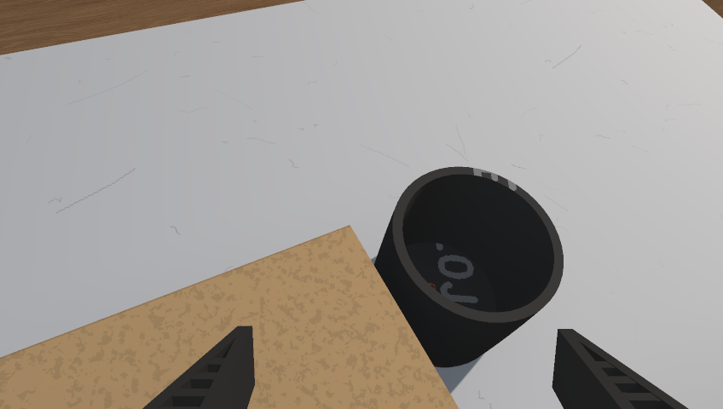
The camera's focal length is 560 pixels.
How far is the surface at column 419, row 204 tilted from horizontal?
roughly 89°
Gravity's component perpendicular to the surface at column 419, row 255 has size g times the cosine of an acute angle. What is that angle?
roughly 0°
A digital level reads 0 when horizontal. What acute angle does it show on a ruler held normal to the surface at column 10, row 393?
roughly 90°
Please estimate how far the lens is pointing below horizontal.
roughly 55°
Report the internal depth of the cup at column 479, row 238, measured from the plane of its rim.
roughly 4.3 cm
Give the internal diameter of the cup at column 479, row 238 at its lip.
roughly 4.8 cm
